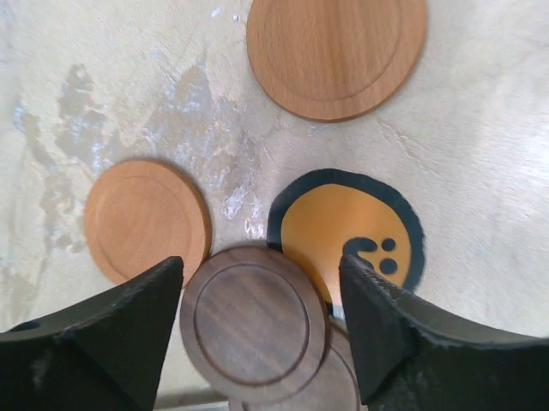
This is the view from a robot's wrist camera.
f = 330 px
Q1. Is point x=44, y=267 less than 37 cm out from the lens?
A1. Yes.

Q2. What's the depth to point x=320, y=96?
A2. Approximately 17.4 cm.

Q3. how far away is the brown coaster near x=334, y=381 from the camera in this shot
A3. Approximately 20.0 cm.

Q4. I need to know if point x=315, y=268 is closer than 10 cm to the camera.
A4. No.

